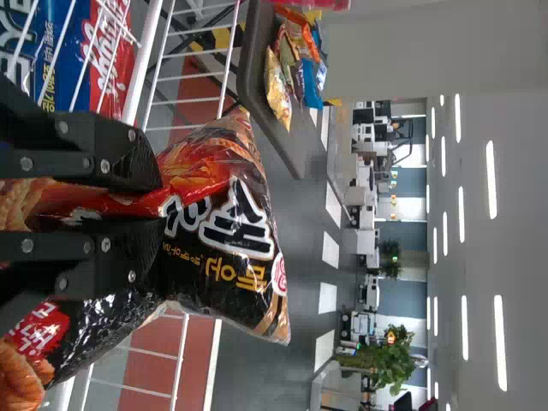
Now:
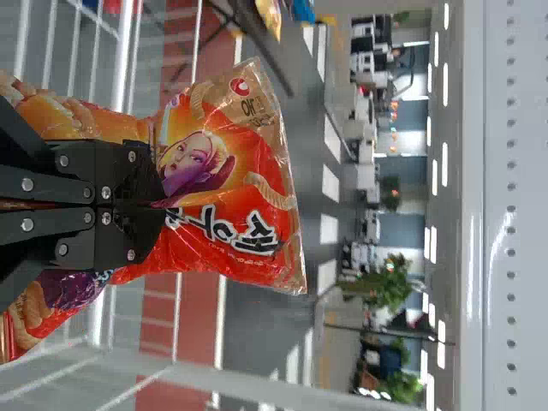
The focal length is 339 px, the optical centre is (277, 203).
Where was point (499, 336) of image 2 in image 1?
out of view
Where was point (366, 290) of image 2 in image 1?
[367, 366]
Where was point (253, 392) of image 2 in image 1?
out of view
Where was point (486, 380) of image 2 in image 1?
out of view
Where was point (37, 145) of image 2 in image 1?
on the gripper
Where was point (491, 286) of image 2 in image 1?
out of view
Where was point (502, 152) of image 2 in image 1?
out of view
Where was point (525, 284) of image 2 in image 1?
out of view
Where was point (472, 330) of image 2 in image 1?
out of view
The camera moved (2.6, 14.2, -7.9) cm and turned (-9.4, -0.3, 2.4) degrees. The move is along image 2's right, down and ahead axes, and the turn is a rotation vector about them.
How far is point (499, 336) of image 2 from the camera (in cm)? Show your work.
Match in image 1: out of view, so can't triangulate
Depth by eye ≈ 23.6 cm
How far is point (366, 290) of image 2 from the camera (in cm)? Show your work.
Match in image 1: (367, 366)
Lens distortion: small
With the camera's turn undone = (367, 366) rotated by (9.4, 0.3, -2.4) degrees = (369, 299)
Parallax in y = 299 - 290 = 9 px, too small to triangulate
Depth by eye ≈ 662.1 cm
